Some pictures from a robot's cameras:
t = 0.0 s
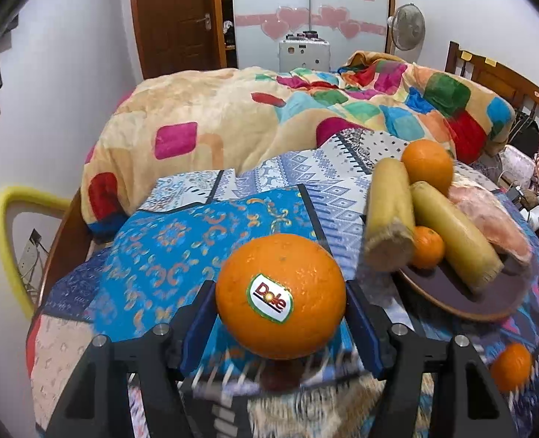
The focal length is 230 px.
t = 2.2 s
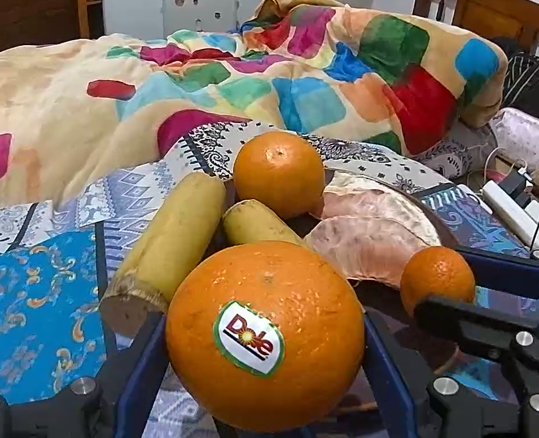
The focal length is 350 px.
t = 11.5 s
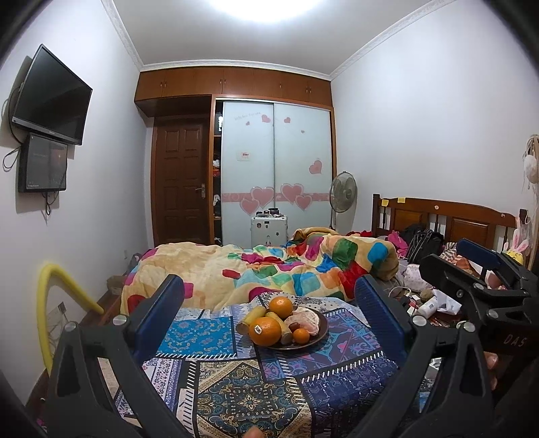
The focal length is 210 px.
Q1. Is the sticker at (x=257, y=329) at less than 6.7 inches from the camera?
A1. No.

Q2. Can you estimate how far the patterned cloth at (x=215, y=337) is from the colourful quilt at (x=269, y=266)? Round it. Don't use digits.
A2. Twenty-three inches.

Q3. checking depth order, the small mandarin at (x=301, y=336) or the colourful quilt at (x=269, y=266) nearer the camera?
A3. The small mandarin.

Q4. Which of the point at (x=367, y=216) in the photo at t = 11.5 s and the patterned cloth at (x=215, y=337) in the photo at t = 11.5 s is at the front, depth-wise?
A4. The patterned cloth at (x=215, y=337) in the photo at t = 11.5 s.

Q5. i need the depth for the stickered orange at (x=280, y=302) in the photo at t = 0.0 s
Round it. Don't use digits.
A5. Three inches.

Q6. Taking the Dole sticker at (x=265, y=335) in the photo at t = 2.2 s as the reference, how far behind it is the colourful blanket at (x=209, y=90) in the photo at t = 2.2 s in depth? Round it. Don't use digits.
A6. Eighteen inches.

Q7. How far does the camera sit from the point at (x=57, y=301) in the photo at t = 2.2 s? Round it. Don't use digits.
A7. Seven inches.

